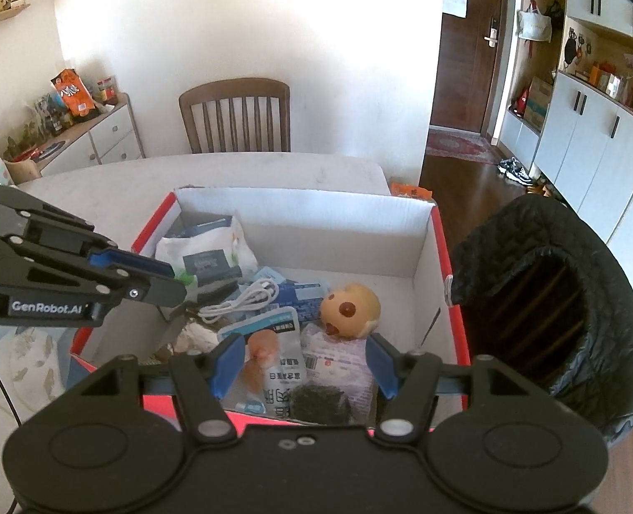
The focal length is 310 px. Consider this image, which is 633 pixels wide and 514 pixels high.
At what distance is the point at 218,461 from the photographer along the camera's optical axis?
0.148 ft

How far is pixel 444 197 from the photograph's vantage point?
1.845 m

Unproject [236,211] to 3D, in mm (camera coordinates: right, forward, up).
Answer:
(-84, 320, 49)

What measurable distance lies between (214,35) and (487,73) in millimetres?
2472

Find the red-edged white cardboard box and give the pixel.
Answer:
(422, 241)

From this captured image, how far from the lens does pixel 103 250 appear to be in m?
0.152

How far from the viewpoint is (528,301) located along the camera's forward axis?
1.692ft

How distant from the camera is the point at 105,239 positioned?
0.523 feet

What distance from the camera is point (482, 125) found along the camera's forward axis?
99.79 inches

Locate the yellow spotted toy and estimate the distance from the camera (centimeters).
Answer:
(349, 309), 24.8 centimeters

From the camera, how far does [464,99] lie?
238.6 centimetres

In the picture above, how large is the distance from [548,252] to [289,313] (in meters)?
0.424

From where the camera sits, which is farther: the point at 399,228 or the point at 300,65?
the point at 300,65

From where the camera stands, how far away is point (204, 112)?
1113mm

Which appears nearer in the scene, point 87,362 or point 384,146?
point 87,362

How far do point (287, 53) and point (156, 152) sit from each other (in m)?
0.755

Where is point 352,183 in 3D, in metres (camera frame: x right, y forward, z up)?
(0.061, 0.508, 0.124)

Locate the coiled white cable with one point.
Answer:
[247,299]

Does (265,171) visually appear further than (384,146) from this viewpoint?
No

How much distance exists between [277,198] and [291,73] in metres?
0.963
